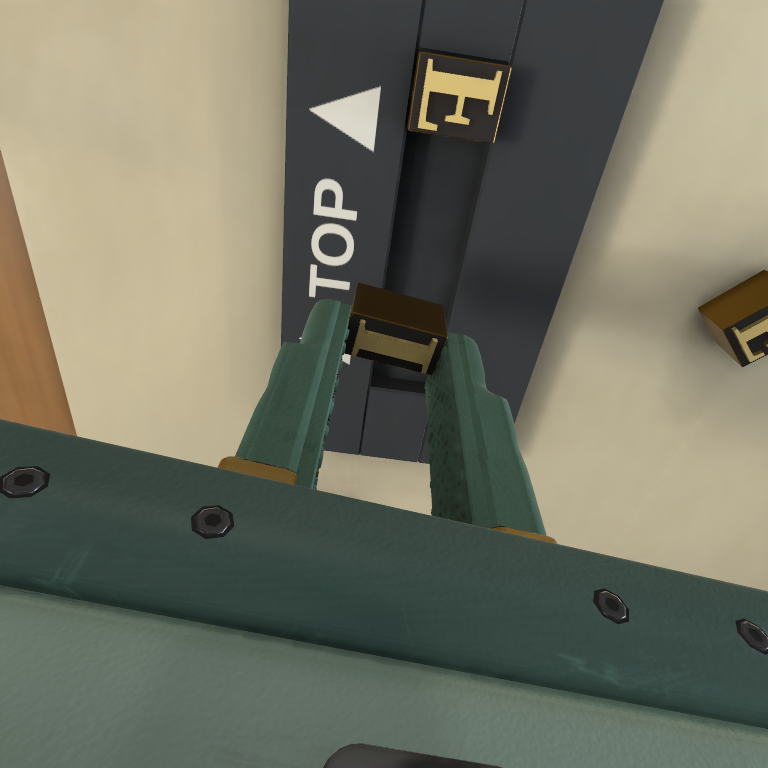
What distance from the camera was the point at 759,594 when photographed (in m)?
0.073

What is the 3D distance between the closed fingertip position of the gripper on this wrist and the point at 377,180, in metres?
0.066

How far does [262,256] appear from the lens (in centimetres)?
21.5

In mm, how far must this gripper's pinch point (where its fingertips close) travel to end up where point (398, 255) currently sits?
66

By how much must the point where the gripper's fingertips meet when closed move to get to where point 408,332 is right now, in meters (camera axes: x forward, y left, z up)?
(-0.012, -0.005, 0.003)

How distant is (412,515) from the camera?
6.7 centimetres

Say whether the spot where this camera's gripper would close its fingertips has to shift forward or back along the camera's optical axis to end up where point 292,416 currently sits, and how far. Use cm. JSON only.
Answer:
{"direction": "back", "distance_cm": 5.6}

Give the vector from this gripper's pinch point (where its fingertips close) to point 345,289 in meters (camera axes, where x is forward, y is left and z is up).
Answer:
(0.049, 0.017, 0.026)

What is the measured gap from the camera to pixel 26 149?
0.640ft

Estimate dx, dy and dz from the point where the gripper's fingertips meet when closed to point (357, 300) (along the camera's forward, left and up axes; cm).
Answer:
(-0.8, 0.9, 1.2)

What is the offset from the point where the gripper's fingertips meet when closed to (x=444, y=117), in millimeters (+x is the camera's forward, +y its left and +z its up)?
(5, -17, 72)

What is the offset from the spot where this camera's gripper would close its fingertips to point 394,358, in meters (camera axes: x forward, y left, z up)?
(-0.007, -0.001, -0.004)

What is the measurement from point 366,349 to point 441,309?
0.029 metres

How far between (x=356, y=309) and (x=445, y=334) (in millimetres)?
26

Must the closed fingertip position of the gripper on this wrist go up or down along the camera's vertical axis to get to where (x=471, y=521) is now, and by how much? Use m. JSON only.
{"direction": "down", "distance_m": 0.036}

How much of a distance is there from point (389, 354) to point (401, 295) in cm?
2.3

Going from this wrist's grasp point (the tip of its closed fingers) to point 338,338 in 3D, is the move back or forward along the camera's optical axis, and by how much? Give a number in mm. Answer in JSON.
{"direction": "back", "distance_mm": 25}

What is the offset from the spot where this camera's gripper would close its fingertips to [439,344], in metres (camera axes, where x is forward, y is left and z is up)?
(-0.010, -0.014, 0.000)

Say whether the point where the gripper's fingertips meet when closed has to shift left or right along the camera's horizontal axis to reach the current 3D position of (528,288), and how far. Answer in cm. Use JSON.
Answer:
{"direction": "right", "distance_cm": 5.5}

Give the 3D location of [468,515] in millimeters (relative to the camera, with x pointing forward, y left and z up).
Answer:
(91, -15, -24)
